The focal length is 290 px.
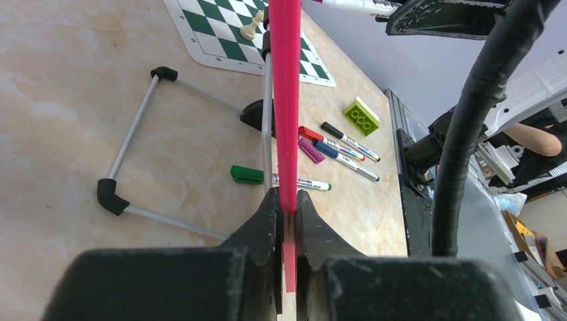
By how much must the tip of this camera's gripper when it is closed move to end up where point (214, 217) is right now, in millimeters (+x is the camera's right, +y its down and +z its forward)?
(-60, 27, 89)

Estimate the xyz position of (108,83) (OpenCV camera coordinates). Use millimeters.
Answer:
(-149, -63, 237)

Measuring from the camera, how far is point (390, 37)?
76.9 cm

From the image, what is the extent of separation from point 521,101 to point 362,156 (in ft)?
0.927

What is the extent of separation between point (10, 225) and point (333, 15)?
0.787 metres

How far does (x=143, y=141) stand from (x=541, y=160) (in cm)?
174.1

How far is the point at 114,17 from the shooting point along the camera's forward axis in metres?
0.281

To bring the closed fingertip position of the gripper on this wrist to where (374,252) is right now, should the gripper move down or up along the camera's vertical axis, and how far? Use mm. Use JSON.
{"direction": "down", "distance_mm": 97}

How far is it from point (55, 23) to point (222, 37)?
0.640 feet

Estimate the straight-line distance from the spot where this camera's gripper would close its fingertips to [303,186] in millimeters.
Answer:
182

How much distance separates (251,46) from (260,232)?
0.396 meters

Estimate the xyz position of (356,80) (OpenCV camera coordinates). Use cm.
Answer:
(16.3, -19.2, 69.4)

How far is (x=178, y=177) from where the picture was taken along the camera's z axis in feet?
0.768

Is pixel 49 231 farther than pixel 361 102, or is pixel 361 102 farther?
pixel 361 102

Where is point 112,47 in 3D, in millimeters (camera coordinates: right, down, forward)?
(-160, -102, 260)

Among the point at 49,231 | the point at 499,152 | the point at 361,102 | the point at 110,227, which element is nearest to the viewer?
the point at 49,231

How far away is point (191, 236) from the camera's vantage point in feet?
0.707

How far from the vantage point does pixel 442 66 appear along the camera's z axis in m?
0.790

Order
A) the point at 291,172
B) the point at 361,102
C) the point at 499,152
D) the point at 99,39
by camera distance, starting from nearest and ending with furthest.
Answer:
the point at 291,172, the point at 99,39, the point at 361,102, the point at 499,152

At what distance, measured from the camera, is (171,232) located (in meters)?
0.207

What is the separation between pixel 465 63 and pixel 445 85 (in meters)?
0.073

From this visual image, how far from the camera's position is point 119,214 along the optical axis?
0.617 ft

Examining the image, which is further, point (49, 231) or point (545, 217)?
point (545, 217)

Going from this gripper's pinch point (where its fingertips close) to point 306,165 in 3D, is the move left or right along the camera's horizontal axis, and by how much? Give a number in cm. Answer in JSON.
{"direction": "right", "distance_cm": 2.3}

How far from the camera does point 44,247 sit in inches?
6.16

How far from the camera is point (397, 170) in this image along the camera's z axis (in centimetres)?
56.4

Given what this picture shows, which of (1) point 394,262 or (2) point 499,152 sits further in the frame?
(2) point 499,152
